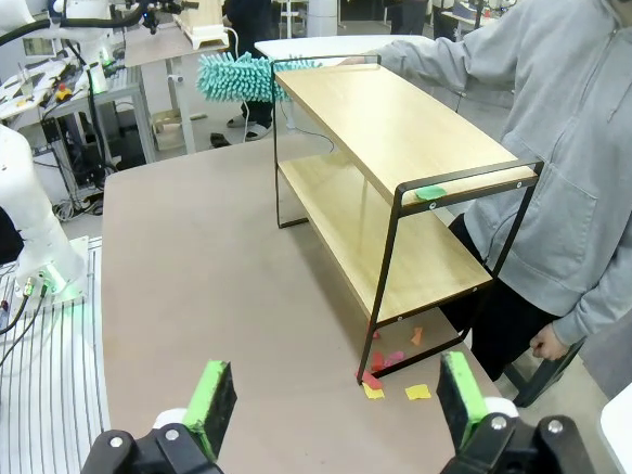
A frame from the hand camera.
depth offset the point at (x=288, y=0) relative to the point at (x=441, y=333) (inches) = 144.6
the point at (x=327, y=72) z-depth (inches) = 24.3
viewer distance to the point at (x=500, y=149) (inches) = 17.5
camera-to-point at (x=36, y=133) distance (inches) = 75.8
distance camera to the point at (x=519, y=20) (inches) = 23.9
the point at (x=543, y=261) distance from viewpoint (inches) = 24.4
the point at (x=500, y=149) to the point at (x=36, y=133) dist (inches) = 99.0
